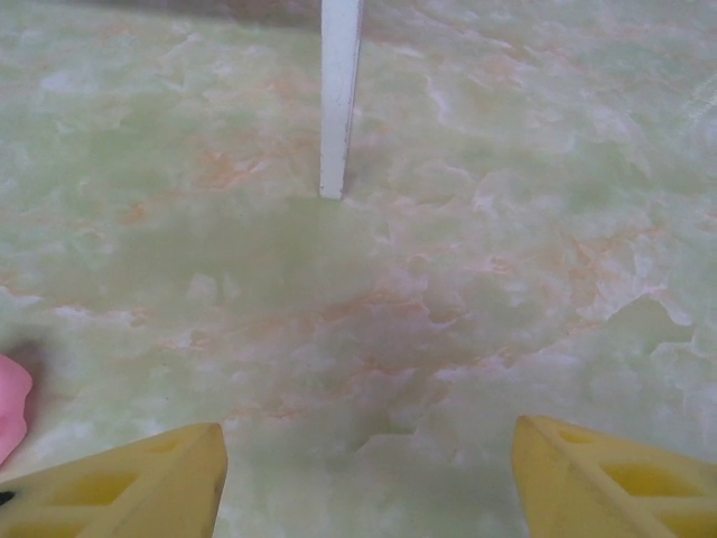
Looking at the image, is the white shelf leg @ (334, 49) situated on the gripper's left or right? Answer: left
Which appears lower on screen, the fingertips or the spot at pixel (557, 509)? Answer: the spot at pixel (557, 509)
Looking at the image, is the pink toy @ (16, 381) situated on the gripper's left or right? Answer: left
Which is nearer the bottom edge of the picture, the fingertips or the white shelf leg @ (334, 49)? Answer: the fingertips
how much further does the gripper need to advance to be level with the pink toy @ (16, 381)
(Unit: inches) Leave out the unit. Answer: 2.6
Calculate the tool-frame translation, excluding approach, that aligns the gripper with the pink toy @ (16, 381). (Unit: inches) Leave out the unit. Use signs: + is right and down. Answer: (-5.4, 1.5)
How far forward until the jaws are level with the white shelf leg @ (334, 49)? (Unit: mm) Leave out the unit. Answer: 100
